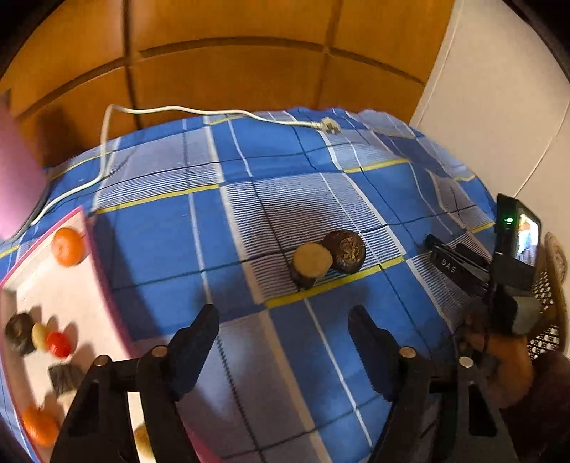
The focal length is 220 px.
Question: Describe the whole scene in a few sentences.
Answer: A table covered with a blue, white and yellow checked cloth stands in front of orange-brown panels. A pale tray with small colourful items is on the left, two small roundish objects sit near the middle, and a white cord runs along the back. Two black gripper fingers reach in from the bottom, and a hand at the right holds a dark device.

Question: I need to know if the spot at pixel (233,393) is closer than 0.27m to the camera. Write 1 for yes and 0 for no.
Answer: 1

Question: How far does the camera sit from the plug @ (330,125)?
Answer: 0.343m.

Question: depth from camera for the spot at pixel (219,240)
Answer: 0.204m.

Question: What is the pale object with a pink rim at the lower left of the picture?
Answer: It is a tray holding several small colourful items.

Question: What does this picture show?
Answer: It shows a robot-style gripper over a table with a blue checked cloth, a tray of small items and two roundish objects.

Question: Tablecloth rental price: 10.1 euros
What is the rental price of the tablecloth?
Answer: 10.1 euros

